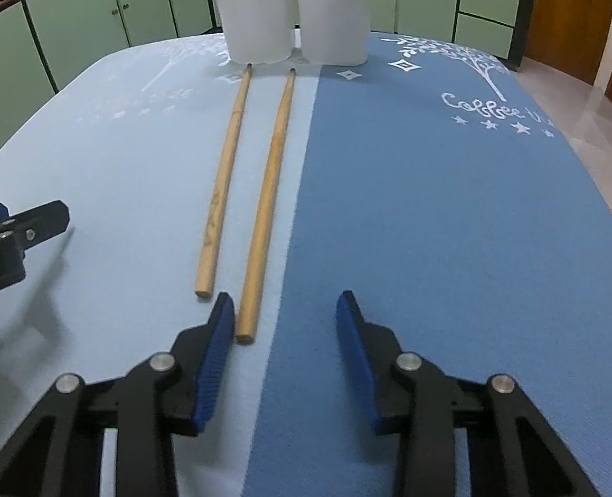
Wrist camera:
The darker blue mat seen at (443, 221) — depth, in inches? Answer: 6.1 in.
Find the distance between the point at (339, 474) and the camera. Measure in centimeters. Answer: 9.1 cm.
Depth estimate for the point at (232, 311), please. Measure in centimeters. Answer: 12.0 cm.
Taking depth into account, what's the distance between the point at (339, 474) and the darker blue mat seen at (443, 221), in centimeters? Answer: 12.6 cm.
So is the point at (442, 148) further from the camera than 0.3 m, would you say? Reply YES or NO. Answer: NO.
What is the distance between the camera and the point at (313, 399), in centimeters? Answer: 10.8 cm.
